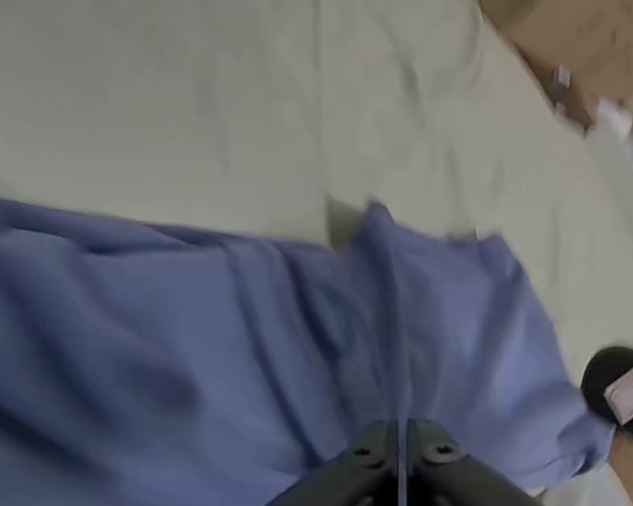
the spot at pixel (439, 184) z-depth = 367mm
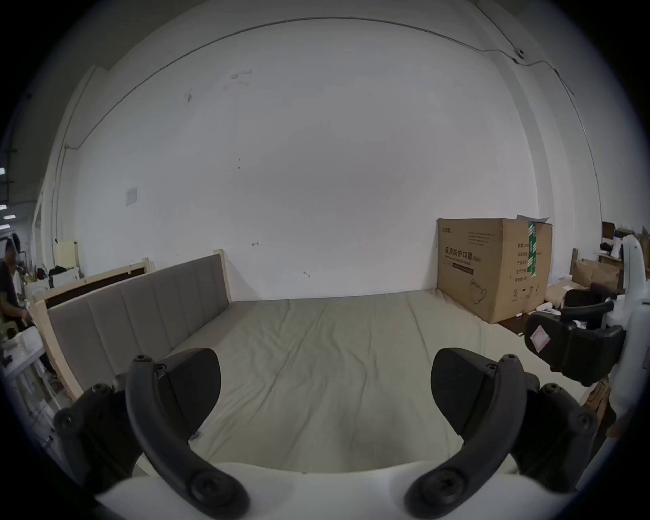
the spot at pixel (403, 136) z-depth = 1079mm
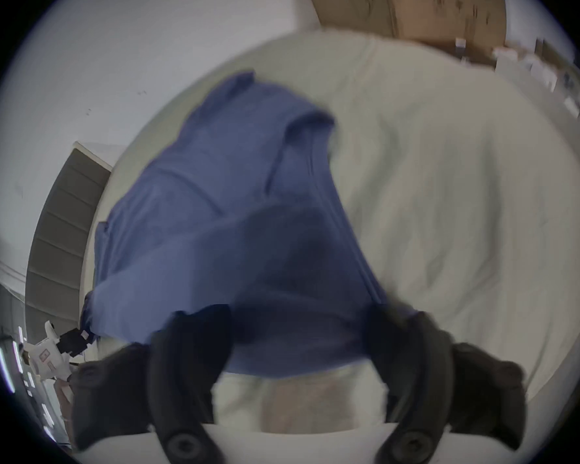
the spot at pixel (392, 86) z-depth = 159mm
